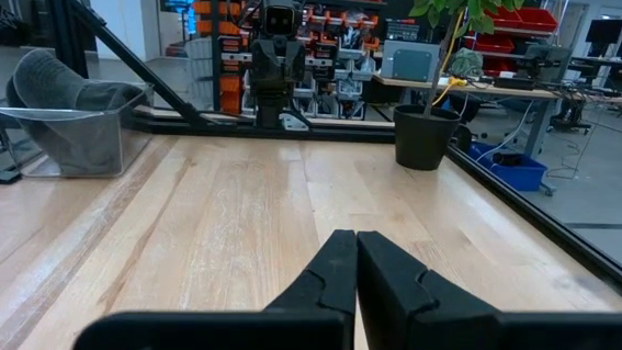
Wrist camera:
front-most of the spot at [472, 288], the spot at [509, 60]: The spot at [472, 288]
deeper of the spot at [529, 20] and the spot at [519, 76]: The spot at [529, 20]
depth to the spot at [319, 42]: 2.33 meters
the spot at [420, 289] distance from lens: 0.07 meters
